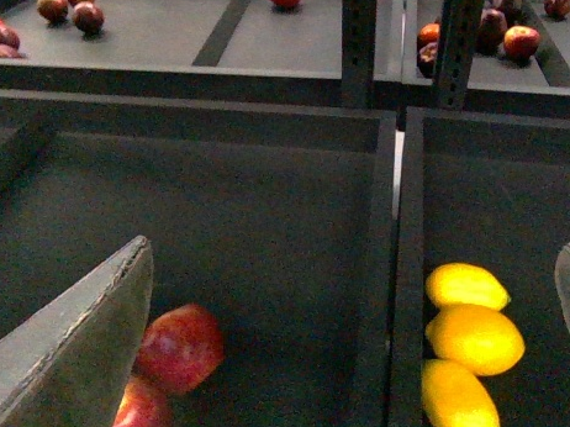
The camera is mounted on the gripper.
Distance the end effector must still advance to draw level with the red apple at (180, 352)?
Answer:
22.6 centimetres.
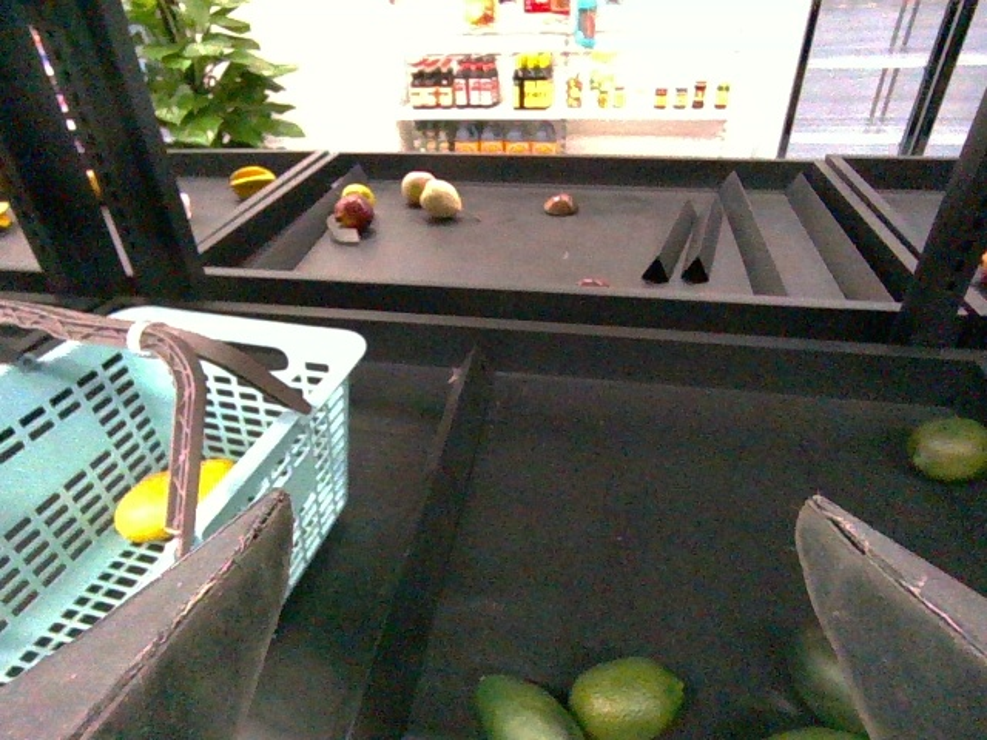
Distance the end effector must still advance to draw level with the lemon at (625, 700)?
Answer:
18.0 centimetres.
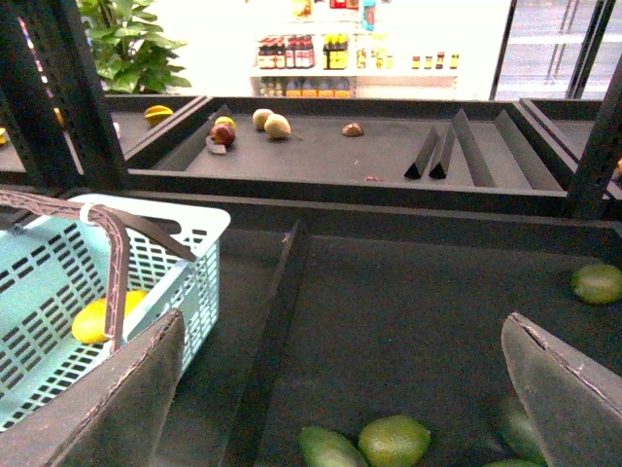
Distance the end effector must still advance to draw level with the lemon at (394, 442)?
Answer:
18.0 centimetres.
